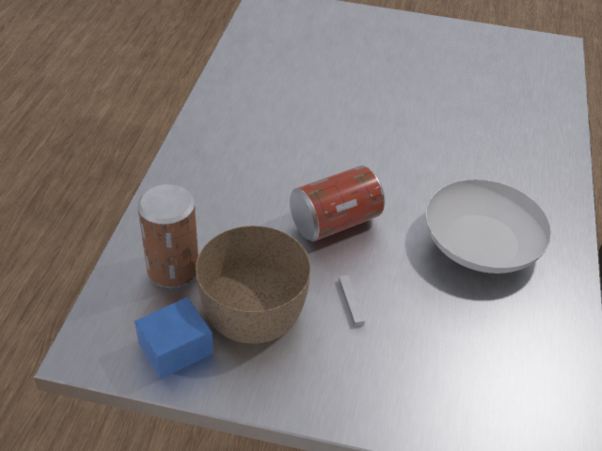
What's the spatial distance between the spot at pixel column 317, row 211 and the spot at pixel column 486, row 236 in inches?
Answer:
9.5
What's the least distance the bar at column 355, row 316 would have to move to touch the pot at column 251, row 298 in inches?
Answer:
2.1
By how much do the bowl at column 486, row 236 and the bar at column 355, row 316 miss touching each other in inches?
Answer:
4.7
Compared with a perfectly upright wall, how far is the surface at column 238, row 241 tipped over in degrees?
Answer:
4
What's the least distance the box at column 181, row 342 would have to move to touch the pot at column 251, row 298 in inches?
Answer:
0.4
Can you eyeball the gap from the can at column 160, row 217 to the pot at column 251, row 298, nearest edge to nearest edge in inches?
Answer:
0.7
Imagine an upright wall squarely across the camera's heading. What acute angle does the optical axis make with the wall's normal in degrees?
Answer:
46
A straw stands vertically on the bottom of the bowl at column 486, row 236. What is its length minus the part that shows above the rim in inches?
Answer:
1.5
